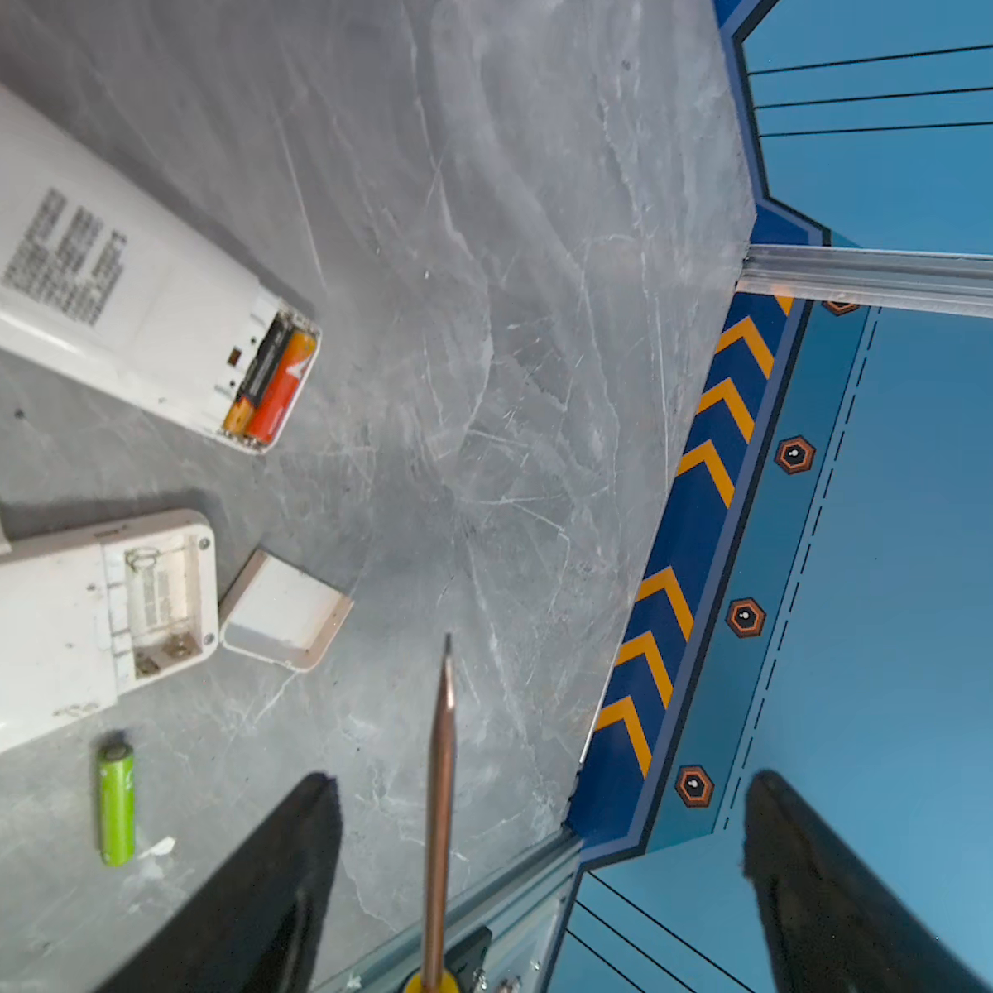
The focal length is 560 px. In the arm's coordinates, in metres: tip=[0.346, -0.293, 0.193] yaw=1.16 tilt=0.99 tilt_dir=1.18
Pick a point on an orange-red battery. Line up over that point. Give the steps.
Orange-red battery: at (264, 425)
Going straight down, the gripper lands at: (89, 519)
Gap right in the picture ≈ 0.057 m
Gap up in the picture ≈ 0.014 m
Picture right, in the arm's axes = (cos(yaw), sin(yaw)) = (cos(1.16), sin(1.16)) = (0.399, 0.917)
Picture up, in the arm's axes = (-sin(yaw), cos(yaw)) = (-0.917, 0.399)
Move = gap right * picture right + gap up * picture up = 0.057 * (0.399, 0.917) + 0.014 * (-0.917, 0.399) = (0.010, 0.058) m
Goal = tip + move = (0.346, -0.293) + (0.010, 0.058) = (0.356, -0.235) m
Distance to move = sqrt(0.010^2 + 0.058^2) = 0.059 m
Lined up already (within 0.02 m)? 0.059 >= 0.02, so no
